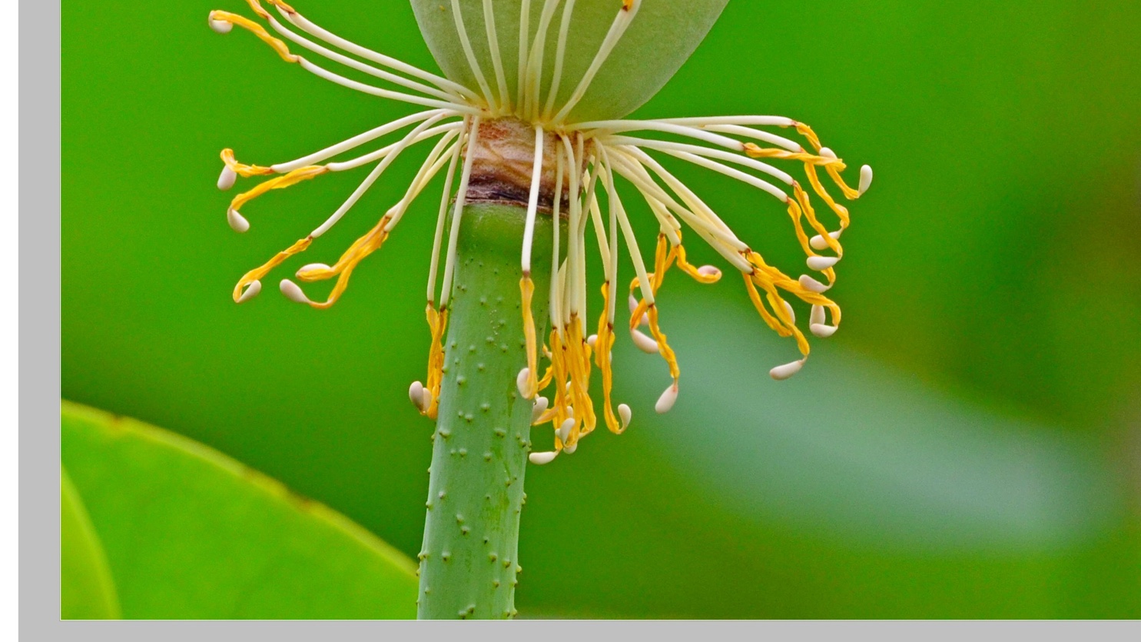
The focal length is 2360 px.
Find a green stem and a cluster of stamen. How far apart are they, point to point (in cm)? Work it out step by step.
Green stem: pixel (480, 427), depth ≈ 21.2 cm
Cluster of stamen: pixel (552, 167), depth ≈ 22.7 cm
Gap in the image plane ≈ 2.3 cm
Depth gap = 22.7 − 21.2 = 1.5 cm
Distance = √(gap in the image plane² + depth gap²) = √(2.3² + 1.5²) = 2.7 cm
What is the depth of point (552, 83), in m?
0.224
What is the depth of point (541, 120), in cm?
22.6
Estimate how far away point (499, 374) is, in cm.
21.2
